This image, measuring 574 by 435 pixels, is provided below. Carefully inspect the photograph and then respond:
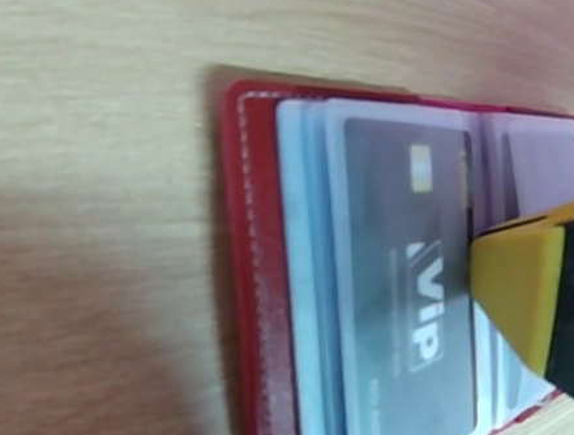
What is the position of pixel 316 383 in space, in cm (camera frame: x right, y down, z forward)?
(0.6, 3.4, 11.0)

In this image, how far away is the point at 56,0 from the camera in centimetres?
8.9

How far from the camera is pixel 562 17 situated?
0.196 metres

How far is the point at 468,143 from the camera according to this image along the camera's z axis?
140 millimetres

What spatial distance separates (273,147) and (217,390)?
1.96 inches

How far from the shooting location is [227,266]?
0.109 m

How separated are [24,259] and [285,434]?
62mm

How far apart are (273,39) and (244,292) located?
0.179ft

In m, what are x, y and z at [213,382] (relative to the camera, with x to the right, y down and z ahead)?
(-0.015, 0.033, 0.106)

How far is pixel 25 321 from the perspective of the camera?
0.283ft

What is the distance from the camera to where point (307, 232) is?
11.0 cm

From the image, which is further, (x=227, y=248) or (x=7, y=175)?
(x=227, y=248)

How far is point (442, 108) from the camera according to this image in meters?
0.137

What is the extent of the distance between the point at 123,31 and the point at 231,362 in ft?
0.227

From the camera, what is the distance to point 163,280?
0.332 ft

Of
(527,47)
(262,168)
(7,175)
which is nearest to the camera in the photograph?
(7,175)

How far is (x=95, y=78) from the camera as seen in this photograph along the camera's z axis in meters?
0.094

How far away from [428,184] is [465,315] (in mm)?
37

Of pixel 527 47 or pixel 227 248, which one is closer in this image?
pixel 227 248

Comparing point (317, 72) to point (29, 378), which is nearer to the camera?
point (29, 378)

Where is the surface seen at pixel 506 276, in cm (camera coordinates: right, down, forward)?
(5.3, 1.4, 12.4)

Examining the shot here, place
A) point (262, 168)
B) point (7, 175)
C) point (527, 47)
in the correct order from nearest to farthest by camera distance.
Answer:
point (7, 175), point (262, 168), point (527, 47)

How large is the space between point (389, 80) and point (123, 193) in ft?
0.243
